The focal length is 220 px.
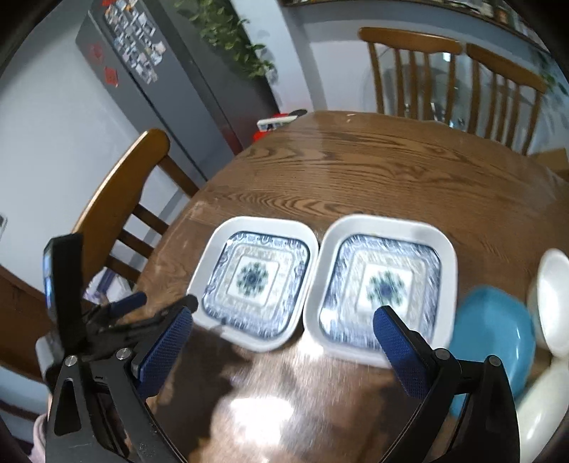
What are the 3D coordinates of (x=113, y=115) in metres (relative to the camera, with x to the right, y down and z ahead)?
(-1.189, -0.903, 1.003)

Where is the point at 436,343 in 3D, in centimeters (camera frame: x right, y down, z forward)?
(15.1, 9.7, 15.9)

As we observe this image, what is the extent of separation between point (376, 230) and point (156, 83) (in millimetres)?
1158

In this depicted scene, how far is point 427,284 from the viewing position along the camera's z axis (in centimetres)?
19.5

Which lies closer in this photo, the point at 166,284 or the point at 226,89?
the point at 166,284

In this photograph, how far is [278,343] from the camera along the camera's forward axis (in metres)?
0.21

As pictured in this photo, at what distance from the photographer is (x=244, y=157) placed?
0.41 metres

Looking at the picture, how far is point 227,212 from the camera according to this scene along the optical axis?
1.127ft

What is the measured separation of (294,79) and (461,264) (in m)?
1.18

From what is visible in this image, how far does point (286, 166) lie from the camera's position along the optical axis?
0.35 m

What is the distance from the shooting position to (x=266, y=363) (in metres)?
0.21

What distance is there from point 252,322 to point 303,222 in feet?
0.47

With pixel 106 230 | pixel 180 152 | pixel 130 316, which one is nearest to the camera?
pixel 130 316

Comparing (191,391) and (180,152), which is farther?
(180,152)

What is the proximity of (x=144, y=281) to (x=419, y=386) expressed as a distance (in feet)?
1.33

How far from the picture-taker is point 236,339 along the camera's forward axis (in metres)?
0.23

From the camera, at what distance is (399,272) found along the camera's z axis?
21.2 centimetres
